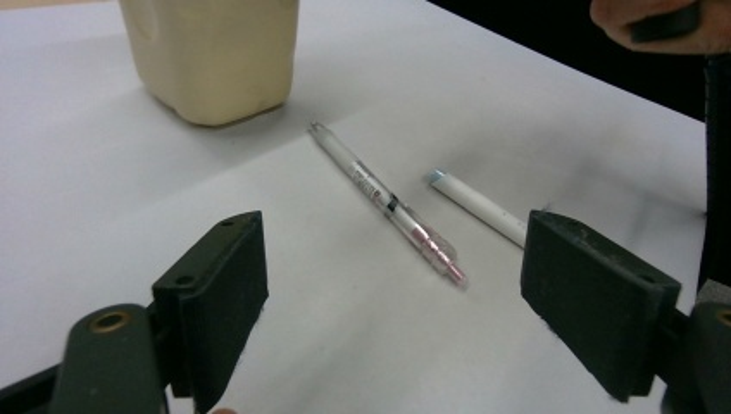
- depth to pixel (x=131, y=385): 5 centimeters
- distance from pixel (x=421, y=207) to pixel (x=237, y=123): 14 centimeters
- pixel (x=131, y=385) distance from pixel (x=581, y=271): 8 centimeters
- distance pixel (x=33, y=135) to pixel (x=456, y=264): 24 centimeters
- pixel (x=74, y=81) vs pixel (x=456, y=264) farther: Pixel (x=74, y=81)
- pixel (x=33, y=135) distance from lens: 21 centimeters
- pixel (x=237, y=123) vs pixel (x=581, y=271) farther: Pixel (x=237, y=123)
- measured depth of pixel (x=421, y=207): 23 centimeters
